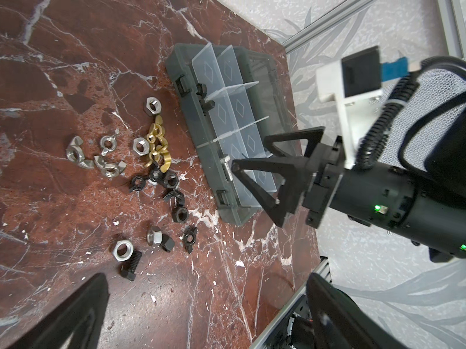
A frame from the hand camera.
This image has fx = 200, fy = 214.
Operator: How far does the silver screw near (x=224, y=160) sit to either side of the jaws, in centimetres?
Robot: right: 3.4 centimetres
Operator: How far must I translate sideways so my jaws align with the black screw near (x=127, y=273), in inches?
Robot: left: 3.9 inches
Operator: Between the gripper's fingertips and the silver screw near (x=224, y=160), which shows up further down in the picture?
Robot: the gripper's fingertips
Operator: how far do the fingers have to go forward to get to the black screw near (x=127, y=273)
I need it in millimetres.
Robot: 104 millimetres
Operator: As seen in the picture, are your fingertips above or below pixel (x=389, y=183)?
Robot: below
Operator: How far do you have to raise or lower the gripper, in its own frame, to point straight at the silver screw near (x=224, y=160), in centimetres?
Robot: down: 5.8 centimetres
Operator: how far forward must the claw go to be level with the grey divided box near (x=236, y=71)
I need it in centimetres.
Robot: 36.7 centimetres
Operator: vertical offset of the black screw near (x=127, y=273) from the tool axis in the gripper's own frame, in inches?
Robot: down: 4.8 inches
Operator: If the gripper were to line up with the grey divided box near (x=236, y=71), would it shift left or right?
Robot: right
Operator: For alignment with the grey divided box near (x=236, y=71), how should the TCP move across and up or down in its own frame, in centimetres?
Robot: right: 5.9 centimetres; up: 8.2 centimetres
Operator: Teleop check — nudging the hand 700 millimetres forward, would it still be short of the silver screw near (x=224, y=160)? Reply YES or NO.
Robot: NO
